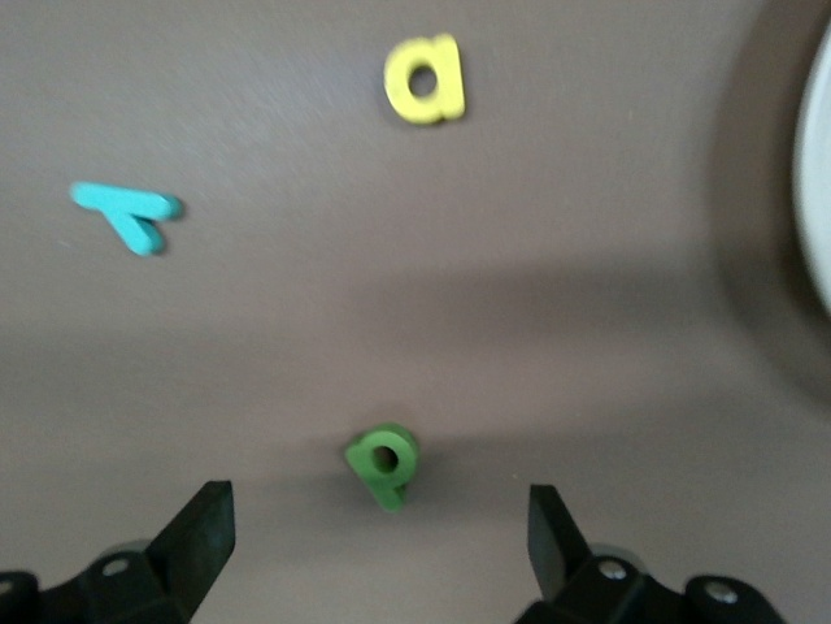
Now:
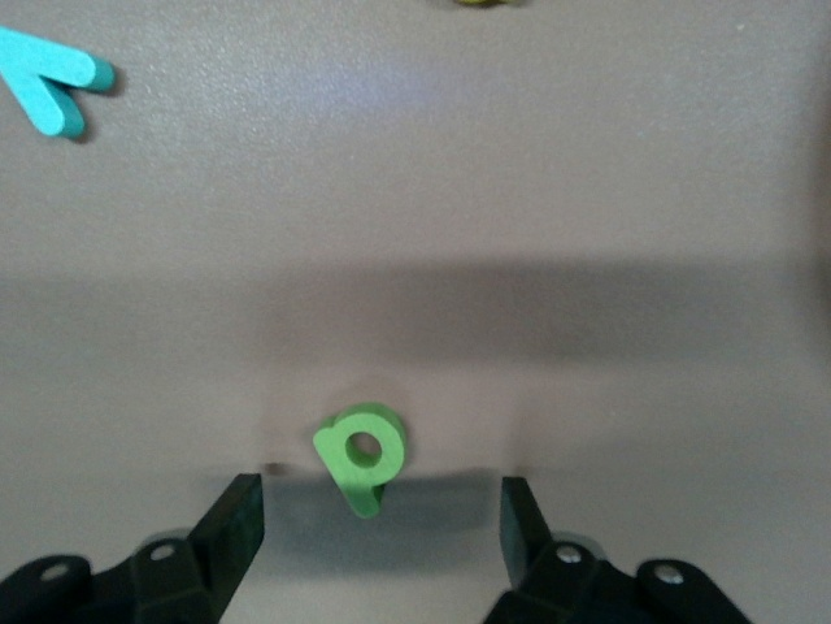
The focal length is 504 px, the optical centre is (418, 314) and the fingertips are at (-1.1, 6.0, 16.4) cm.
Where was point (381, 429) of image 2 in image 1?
[396, 443]
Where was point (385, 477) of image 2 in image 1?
[403, 480]
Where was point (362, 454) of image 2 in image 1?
[384, 461]
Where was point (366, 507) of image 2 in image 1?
[391, 505]
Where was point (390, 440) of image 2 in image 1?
[404, 450]
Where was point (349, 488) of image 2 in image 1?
[376, 490]
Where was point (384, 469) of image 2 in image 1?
[402, 474]
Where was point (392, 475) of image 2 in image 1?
[409, 477]
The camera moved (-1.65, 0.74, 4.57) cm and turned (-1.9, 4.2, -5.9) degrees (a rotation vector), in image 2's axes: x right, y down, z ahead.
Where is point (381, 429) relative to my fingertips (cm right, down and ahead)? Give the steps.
In image 1: (396, 443)
Lens distortion: small
Without the rotation = (396, 443) rotated by (1.9, -4.2, 5.9) degrees = (347, 421)
Shift in x = 347 − 381 = -34 px
Pixels from centre = 347 − 418 = -71 px
Depth = (focal length × move right − pixels from centre × move ahead) / shift = (504 × (-1.65) − (-71) × 4.57) / (-34) = (-831.6 − (-324.47)) / (-34) = -507.13 / (-34) = 14.9 cm
Right of the camera = (x − centre x) × depth / focal length = (381 − 418) × 14.9 / 504 = -1.1 cm
Down from the camera = (y − centre y) × depth / focal length = (429 − 314) × 14.9 / 504 = 3.4 cm
Offset = (right, down, depth) − fingertips = (-1.1, 3.4, 14.9) − (-1.1, 6.0, 16.4) = (0.0, -2.6, -1.5) cm
Would the fingertips close on that exact spot? no
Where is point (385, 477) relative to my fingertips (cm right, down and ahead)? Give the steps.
In image 1: (403, 480)
Lens distortion: small
Without the rotation = (403, 480) rotated by (1.9, -4.2, 5.9) degrees = (350, 458)
Shift in x = 350 − 385 = -35 px
Pixels from centre = 350 − 418 = -68 px
Depth = (focal length × move right − pixels from centre × move ahead) / shift = (504 × (-1.65) − (-68) × 4.57) / (-35) = (-831.6 − (-310.76)) / (-35) = -520.84 / (-35) = 14.9 cm
Right of the camera = (x − centre x) × depth / focal length = (385 − 418) × 14.9 / 504 = -1.0 cm
Down from the camera = (y − centre y) × depth / focal length = (477 − 314) × 14.9 / 504 = 4.8 cm
Offset = (right, down, depth) − fingertips = (-1.0, 4.8, 14.9) − (-1.1, 6.0, 16.4) = (0.1, -1.2, -1.5) cm
Would the fingertips close on that exact spot? maybe
